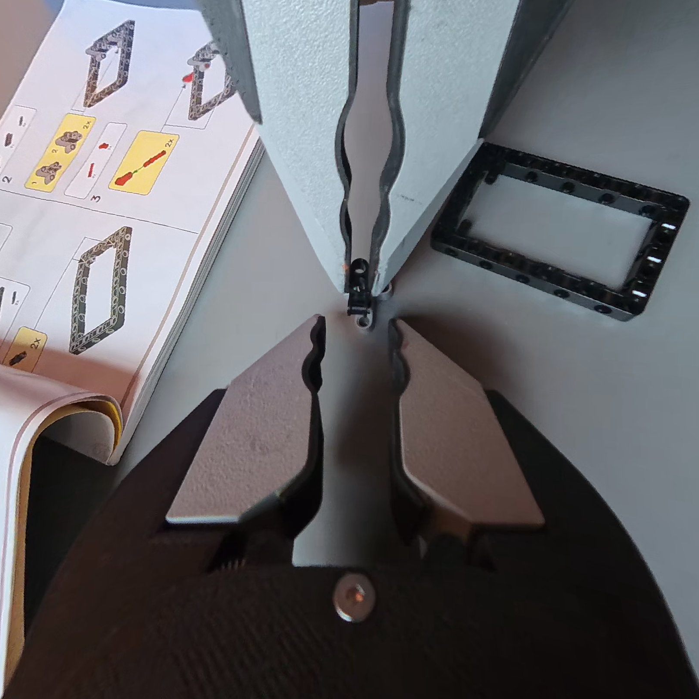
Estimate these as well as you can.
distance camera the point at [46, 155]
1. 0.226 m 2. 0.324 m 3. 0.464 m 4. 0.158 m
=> 1
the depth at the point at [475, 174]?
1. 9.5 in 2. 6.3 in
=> 2
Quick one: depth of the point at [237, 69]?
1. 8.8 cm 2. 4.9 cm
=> 1
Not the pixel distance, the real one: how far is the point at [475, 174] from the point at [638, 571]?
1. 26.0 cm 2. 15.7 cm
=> 2
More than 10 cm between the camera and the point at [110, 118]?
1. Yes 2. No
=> 1
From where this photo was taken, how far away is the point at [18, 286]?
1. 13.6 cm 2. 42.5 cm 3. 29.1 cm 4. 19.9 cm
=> 4
